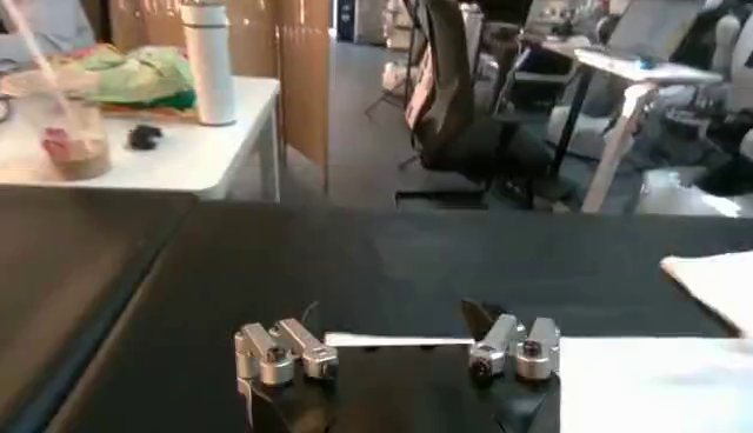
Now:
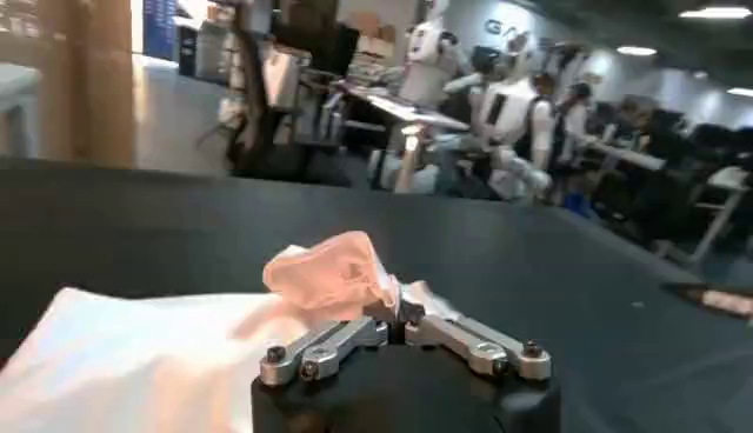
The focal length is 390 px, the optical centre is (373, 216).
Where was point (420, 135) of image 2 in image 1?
[645, 96]
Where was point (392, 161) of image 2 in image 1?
[584, 122]
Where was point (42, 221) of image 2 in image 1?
[384, 301]
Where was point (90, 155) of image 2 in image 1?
[285, 136]
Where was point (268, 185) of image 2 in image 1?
[565, 220]
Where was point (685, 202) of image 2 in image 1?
out of view
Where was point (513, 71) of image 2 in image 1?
out of view
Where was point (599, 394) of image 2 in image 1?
out of view
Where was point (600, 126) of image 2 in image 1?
out of view
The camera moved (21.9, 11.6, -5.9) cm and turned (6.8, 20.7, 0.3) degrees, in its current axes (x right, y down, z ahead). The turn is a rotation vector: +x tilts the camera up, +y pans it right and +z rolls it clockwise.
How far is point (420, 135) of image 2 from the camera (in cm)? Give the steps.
Same point in image 1: (645, 96)
Lens distortion: small
Without the rotation = (645, 96) rotated by (-6.8, -20.7, -0.3) degrees = (467, 159)
Disparity in x = 467 - 420 = 47 px
Pixels from centre = 467 - 373 = 94 px
Depth = (focal length * move right - pixels from centre * move ahead) / disparity = (390 * 21.9 - 94 * (-5.9)) / 47 = (8541 - (-554.6)) / 47 = 9095.6 / 47 = 193.5 cm
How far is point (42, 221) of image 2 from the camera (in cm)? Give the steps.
Same point in image 1: (384, 301)
Lens distortion: small
Without the rotation = (384, 301) rotated by (-6.8, -20.7, -0.3) degrees = (236, 358)
Disparity in x = 236 - 42 = 194 px
Pixels from centre = 236 - 373 = -137 px
Depth = (focal length * move right - pixels from centre * move ahead) / disparity = (390 * 21.9 - (-137) * (-5.9)) / 194 = (8541 - 808.3) / 194 = 7732.7 / 194 = 39.9 cm
